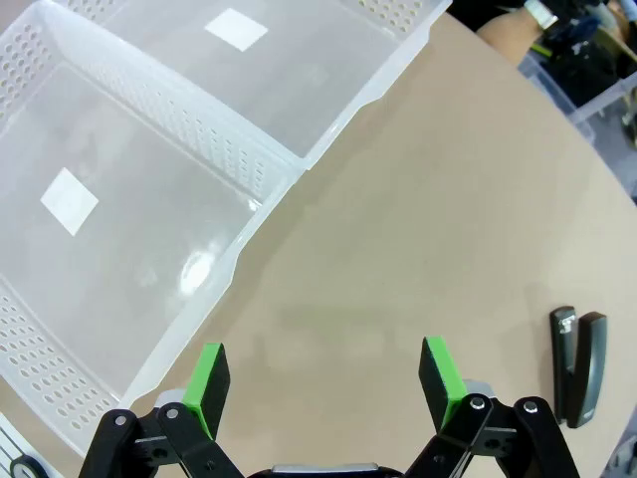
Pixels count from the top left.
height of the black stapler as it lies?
5.1 centimetres.
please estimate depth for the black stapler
25.5 centimetres.
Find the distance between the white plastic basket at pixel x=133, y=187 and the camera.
25.0 centimetres.
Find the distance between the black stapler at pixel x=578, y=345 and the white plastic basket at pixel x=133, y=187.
39.6 centimetres.
